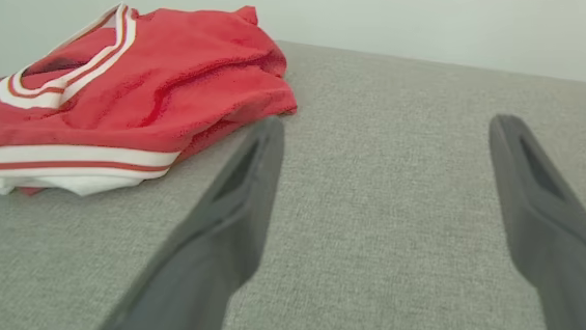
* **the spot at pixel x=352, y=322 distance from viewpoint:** 9.5 inches.
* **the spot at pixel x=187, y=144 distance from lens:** 12.6 inches.
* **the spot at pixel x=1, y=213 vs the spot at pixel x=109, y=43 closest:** The spot at pixel x=1, y=213.
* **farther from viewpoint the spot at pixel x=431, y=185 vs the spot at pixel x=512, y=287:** The spot at pixel x=431, y=185.
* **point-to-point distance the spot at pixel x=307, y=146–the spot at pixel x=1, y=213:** 7.1 inches.
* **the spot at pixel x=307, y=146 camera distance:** 13.7 inches.
